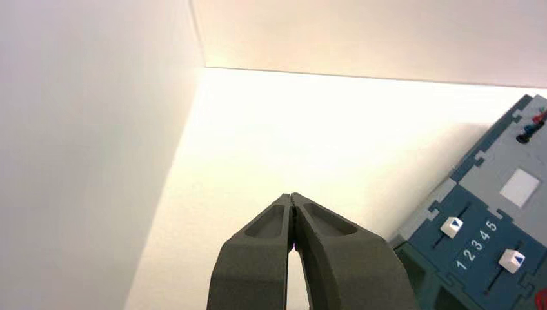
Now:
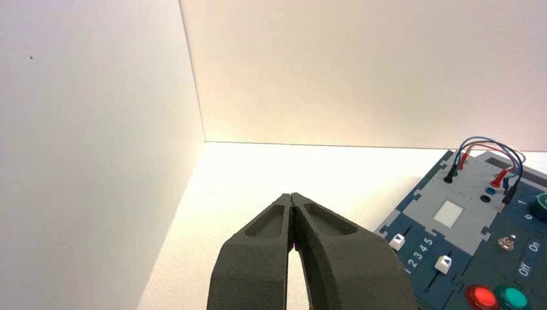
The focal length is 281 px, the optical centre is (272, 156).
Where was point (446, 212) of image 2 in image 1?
[517, 185]
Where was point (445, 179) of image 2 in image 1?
[519, 137]
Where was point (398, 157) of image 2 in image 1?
[446, 95]
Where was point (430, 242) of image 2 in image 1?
[494, 227]
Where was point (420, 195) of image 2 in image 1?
[483, 159]
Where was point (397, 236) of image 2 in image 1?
[452, 219]
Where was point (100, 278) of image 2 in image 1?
[78, 266]
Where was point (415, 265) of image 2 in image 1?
[472, 258]
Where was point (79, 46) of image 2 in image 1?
out of view
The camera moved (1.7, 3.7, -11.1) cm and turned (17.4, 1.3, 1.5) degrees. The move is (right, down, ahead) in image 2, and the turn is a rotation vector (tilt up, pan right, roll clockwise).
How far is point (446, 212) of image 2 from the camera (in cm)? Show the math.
Match in image 1: (517, 185)
Lens distortion: small
Corrected for the turn = (517, 185) rotated by (-17.4, -1.3, -1.5) degrees = (526, 268)
Parallax in x = 526 - 446 = 80 px
Pixels from centre = 526 - 272 = 254 px
Depth = (focal length · move right - pixels from centre · move ahead) / parallax = (281 · 1.7 - 254 · (-11.1)) / 80 = (477.7 - (-2819.4)) / 80 = 3297.1 / 80 = 41.2 cm
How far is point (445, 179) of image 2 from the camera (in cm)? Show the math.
Match in image 1: (519, 137)
Lens distortion: small
Corrected for the turn = (519, 137) rotated by (-17.4, -1.3, -1.5) degrees = (514, 217)
Parallax in x = 514 - 445 = 69 px
Pixels from centre = 514 - 272 = 242 px
Depth = (focal length · move right - pixels from centre · move ahead) / parallax = (281 · 1.7 - 242 · (-11.1)) / 69 = (477.7 - (-2686.2)) / 69 = 3163.9 / 69 = 45.9 cm
